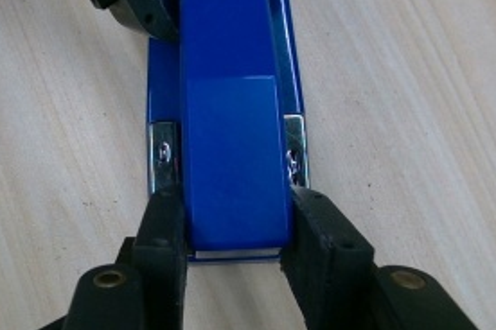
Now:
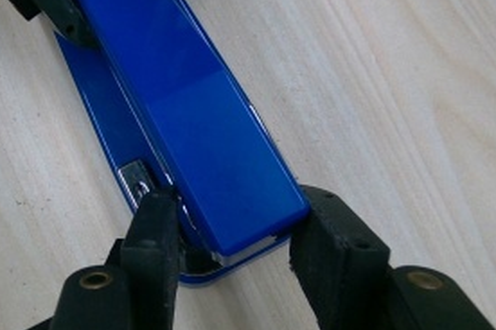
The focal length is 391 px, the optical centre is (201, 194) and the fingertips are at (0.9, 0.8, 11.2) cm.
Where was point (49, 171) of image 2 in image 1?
[115, 172]
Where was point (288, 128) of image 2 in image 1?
[361, 133]
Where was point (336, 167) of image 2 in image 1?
[411, 175]
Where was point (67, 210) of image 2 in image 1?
[133, 212]
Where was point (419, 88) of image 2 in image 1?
out of view
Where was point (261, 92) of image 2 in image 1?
[333, 94]
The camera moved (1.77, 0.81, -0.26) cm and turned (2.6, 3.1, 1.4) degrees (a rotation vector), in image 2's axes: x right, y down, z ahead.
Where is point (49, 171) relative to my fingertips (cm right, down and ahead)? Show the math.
Match in image 1: (115, 172)
Lens distortion: small
Without the rotation = (115, 172) rotated by (-2.6, -3.1, -1.4) degrees = (92, 192)
Shift in x = 92 − 49 = 43 px
Pixels from centre = 92 − 201 = -109 px
Depth = (focal length × move right − pixels from centre × move ahead) / shift = (391 × 1.77 − (-109) × (-0.26)) / 43 = (692.07 − 28.34) / 43 = 663.73 / 43 = 15.4 cm
Right of the camera = (x − centre x) × depth / focal length = (49 − 201) × 15.4 / 391 = -6.0 cm
Down from the camera = (y − centre y) × depth / focal length = (171 − 194) × 15.4 / 391 = -0.9 cm
Offset = (right, down, depth) − fingertips = (-6.0, -0.9, 15.4) − (0.9, 0.8, 11.2) = (-6.9, -1.7, 4.2) cm
Between the fingers? no
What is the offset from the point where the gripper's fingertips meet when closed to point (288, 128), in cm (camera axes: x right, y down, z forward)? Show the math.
Match in image 1: (361, 133)
Lens distortion: small
Without the rotation = (361, 133) rotated by (-2.6, -3.1, -1.4) degrees = (335, 149)
Shift in x = 335 − 288 = 47 px
Pixels from centre = 335 − 201 = 134 px
Depth = (focal length × move right − pixels from centre × move ahead) / shift = (391 × 1.77 − 134 × (-0.26)) / 47 = (692.07 − (-34.84)) / 47 = 726.91 / 47 = 15.5 cm
Right of the camera = (x − centre x) × depth / focal length = (288 − 201) × 15.5 / 391 = 3.4 cm
Down from the camera = (y − centre y) × depth / focal length = (128 − 194) × 15.5 / 391 = -2.6 cm
Offset = (right, down, depth) − fingertips = (3.4, -2.6, 15.5) − (0.9, 0.8, 11.2) = (2.5, -3.4, 4.3) cm
Between the fingers? no
